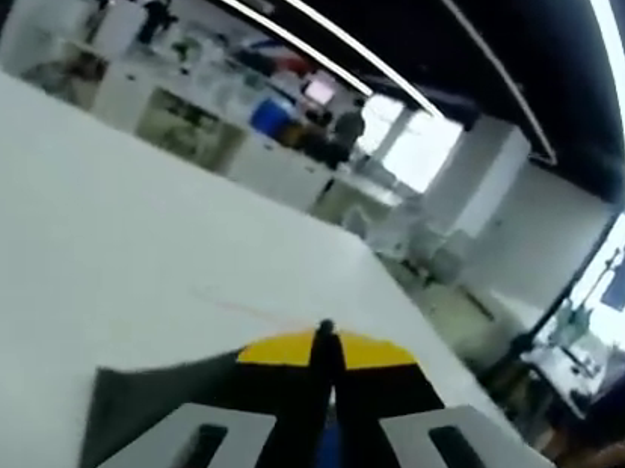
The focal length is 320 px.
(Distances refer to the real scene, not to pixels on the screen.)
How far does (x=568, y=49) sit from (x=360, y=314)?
2.969 meters

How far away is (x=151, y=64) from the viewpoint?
2.241 m

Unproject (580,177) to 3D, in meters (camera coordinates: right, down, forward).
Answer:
(4.073, -0.716, 3.553)

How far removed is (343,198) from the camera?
368.6cm

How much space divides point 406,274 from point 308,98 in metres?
3.328

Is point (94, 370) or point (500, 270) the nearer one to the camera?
point (94, 370)

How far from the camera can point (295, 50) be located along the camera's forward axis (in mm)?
5461

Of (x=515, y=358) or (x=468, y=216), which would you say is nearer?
(x=515, y=358)

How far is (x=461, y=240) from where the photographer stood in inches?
143.27

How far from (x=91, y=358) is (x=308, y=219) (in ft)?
3.183

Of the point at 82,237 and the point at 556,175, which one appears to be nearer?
the point at 82,237

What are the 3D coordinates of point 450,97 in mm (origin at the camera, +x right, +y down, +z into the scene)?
(2372, -2290, 4754)

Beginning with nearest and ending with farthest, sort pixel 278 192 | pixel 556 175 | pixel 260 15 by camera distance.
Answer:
pixel 278 192
pixel 556 175
pixel 260 15

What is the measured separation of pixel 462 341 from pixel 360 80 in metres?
4.873

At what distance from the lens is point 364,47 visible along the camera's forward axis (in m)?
4.681

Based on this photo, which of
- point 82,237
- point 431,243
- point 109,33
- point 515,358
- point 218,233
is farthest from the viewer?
point 431,243

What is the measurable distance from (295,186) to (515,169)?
343.2cm

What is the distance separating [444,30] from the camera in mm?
3055

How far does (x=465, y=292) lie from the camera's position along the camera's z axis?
4806mm

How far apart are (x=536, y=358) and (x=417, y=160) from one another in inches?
204.14

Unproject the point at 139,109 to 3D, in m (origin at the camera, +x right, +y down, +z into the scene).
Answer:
(-1.231, -0.836, 1.894)

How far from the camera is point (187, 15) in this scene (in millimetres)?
4983

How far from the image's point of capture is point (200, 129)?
422.3cm
